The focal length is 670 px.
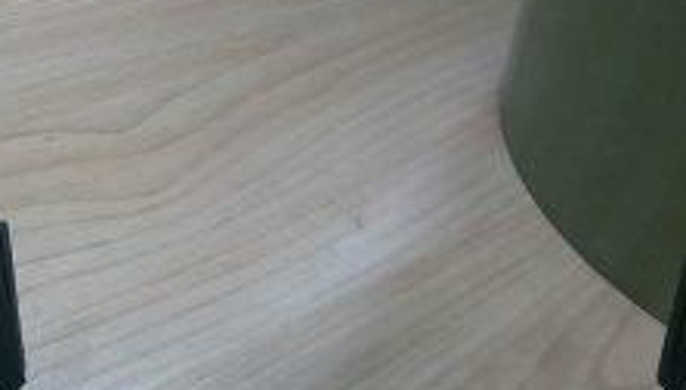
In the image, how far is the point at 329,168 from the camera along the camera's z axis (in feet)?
0.572

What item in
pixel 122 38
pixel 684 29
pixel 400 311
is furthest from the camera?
pixel 122 38

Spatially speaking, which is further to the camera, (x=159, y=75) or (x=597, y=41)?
(x=159, y=75)

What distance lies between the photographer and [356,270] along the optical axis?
152 millimetres

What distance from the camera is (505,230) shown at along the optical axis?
0.167 meters

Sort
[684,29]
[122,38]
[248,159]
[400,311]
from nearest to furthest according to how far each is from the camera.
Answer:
[684,29] < [400,311] < [248,159] < [122,38]

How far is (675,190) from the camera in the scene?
0.450 ft

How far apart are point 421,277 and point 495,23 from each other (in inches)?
4.57

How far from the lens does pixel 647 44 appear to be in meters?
0.131

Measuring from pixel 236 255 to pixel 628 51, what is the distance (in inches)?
3.54

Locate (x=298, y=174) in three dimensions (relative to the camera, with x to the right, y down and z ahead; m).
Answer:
(-0.012, -0.005, 0.171)

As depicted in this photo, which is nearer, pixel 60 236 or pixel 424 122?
pixel 60 236

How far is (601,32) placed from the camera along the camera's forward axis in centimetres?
14.1

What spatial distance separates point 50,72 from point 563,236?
145mm

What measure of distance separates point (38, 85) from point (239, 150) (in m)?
0.062

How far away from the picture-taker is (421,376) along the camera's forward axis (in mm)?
136

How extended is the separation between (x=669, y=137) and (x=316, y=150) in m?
0.082

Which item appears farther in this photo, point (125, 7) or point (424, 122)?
point (125, 7)

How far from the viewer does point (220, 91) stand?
0.191 meters

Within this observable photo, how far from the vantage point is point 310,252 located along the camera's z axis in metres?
0.154

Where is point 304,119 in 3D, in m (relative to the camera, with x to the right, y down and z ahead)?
(-0.011, -0.021, 0.187)

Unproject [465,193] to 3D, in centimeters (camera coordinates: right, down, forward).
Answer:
(3.0, 0.0, 17.5)

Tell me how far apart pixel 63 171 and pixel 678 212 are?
0.137 meters
